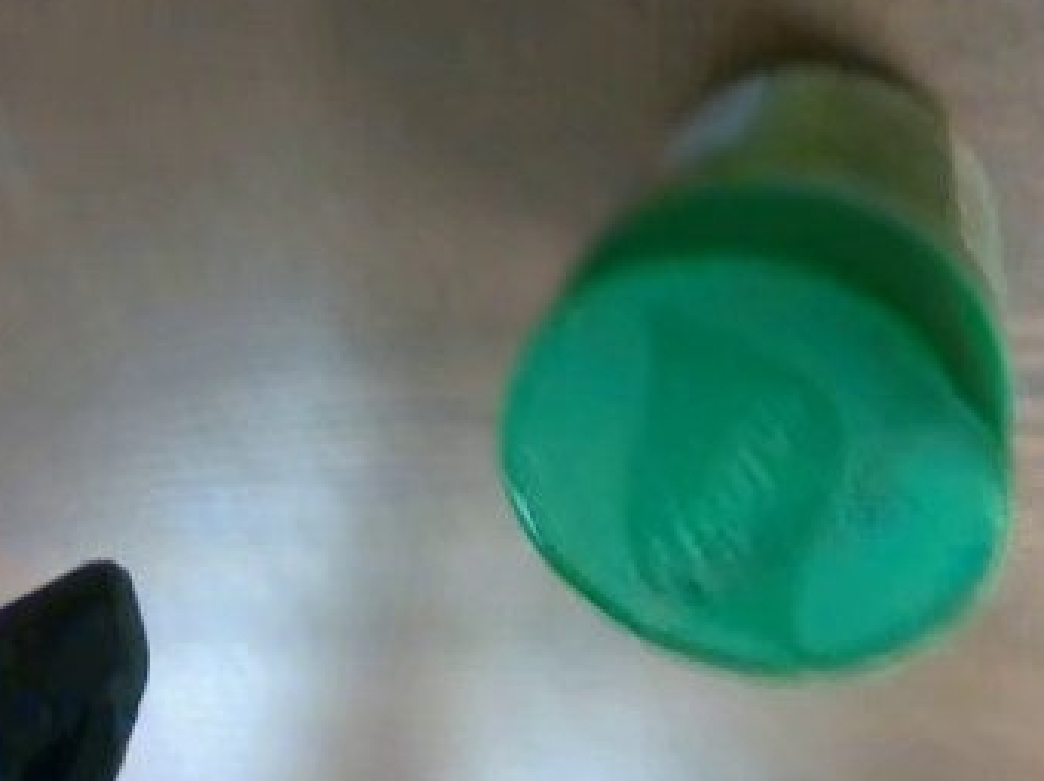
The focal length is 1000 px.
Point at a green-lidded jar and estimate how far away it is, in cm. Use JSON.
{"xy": [757, 408], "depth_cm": 11.9}
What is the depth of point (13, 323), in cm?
27.7
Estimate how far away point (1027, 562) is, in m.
0.218
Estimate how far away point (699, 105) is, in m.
0.193
